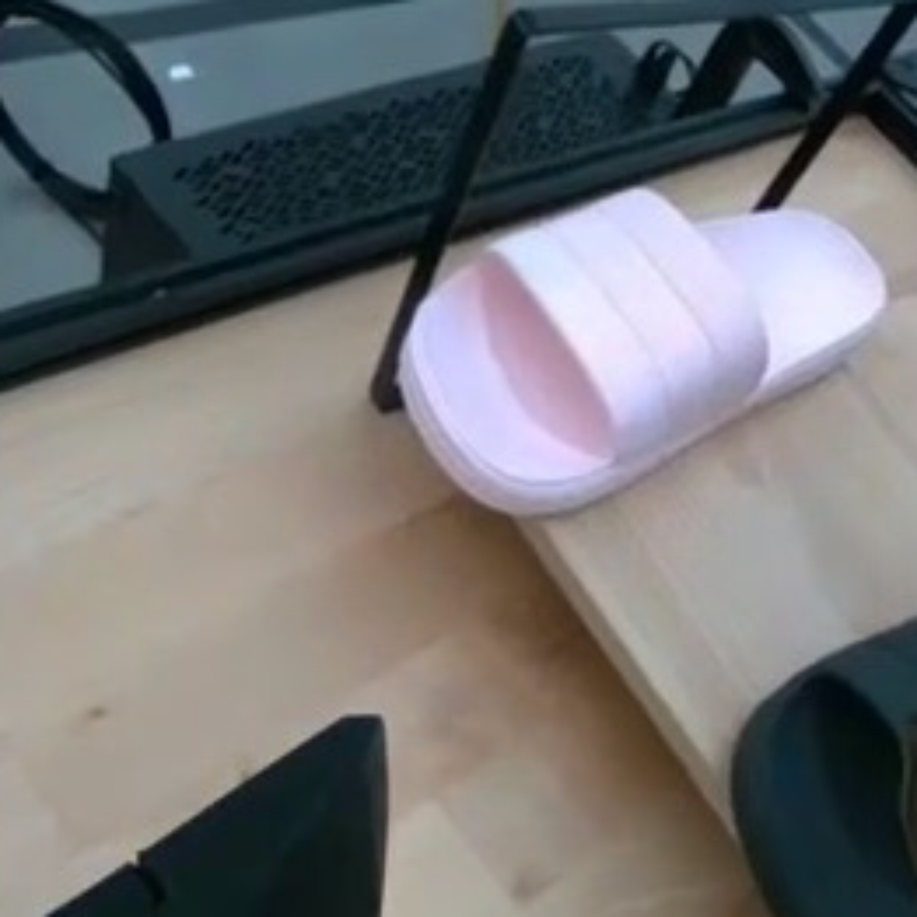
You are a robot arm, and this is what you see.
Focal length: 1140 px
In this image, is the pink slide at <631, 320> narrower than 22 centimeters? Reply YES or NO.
YES
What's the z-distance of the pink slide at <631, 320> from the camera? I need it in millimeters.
It's roughly 383 millimeters from the lens.
